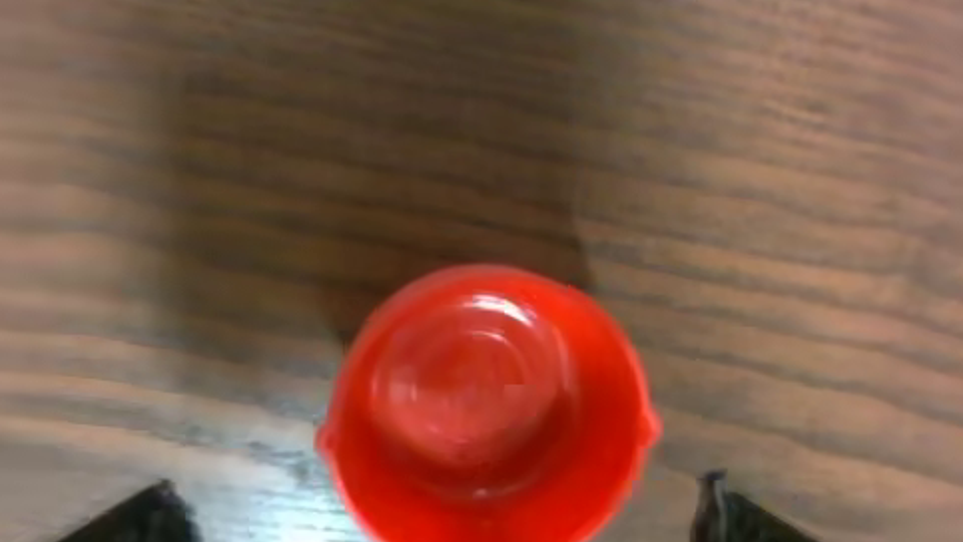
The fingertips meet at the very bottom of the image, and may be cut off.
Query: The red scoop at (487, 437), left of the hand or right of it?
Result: Right
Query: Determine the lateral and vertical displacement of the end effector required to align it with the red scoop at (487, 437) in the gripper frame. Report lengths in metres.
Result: Right by 0.010 m, then down by 0.024 m
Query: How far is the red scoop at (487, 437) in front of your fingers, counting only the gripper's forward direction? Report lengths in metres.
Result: 0.051 m
